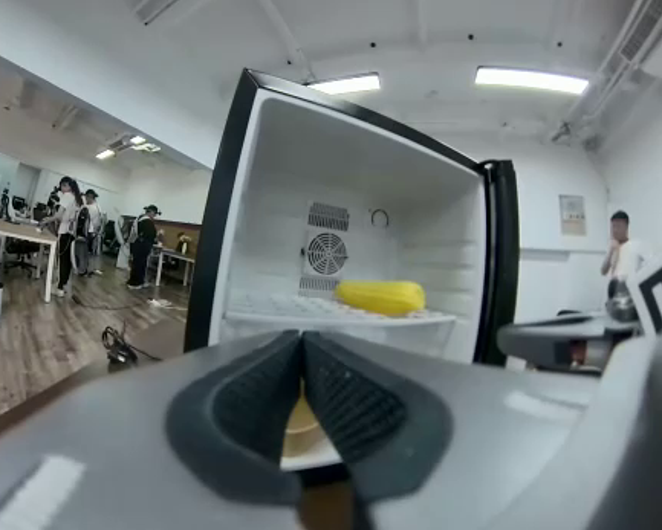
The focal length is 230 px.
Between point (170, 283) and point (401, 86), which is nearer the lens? point (401, 86)
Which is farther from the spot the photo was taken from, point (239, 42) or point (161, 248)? point (161, 248)
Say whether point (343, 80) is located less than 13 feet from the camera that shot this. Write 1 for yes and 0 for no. 1
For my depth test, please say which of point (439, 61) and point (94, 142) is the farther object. point (94, 142)
